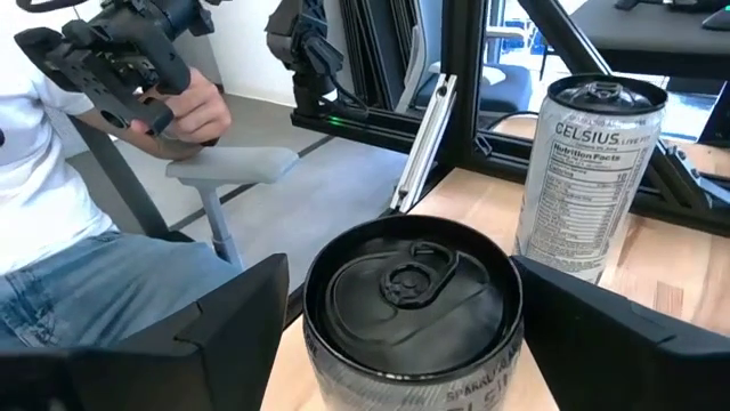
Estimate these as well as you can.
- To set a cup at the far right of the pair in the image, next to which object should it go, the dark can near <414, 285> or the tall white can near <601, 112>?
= the tall white can
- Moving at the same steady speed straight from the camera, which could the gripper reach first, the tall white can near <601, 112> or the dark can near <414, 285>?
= the dark can
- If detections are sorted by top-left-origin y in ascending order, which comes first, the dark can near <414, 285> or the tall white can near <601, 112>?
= the tall white can
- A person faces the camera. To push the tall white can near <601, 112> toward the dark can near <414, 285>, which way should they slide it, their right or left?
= right
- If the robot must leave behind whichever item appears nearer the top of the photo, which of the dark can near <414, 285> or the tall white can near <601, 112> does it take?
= the dark can
